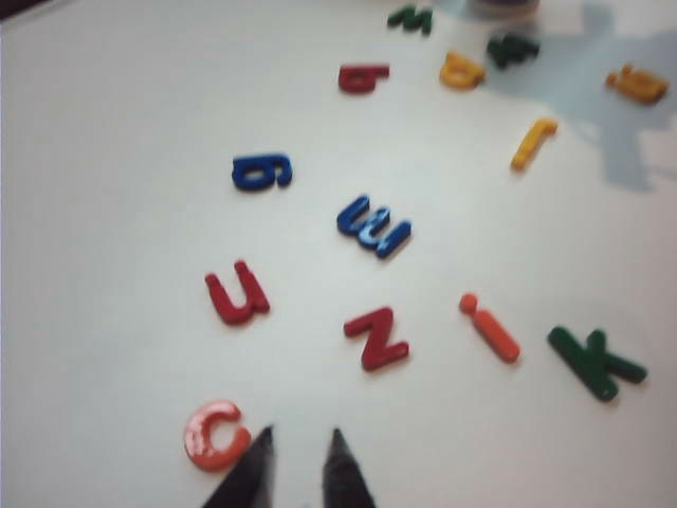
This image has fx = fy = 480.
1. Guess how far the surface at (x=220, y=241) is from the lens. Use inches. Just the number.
9.3
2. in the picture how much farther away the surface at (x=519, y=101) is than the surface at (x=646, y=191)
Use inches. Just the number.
1.9
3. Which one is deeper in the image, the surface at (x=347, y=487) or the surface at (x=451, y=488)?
surface at (x=451, y=488)
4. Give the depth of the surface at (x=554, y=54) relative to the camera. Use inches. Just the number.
12.3
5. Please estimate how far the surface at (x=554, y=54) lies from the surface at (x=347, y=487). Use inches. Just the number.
12.5
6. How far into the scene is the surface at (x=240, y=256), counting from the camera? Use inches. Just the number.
9.0
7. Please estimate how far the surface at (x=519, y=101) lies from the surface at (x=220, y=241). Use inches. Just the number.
7.6
